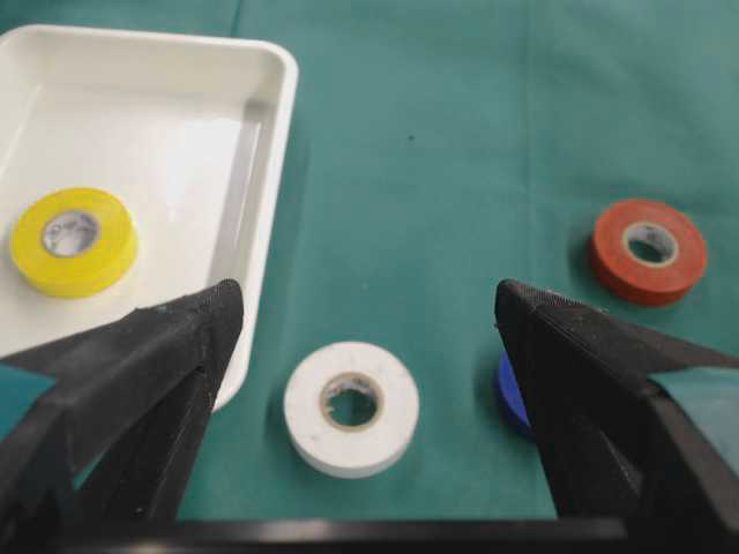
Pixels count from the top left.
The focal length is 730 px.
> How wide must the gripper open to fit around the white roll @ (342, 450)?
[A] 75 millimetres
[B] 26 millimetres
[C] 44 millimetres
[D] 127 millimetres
A
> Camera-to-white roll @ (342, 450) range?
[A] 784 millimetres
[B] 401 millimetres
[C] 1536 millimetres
B
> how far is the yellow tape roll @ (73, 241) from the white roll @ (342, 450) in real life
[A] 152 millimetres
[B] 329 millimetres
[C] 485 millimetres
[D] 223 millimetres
D
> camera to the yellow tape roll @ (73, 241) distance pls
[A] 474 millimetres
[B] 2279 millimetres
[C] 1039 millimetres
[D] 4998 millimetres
A
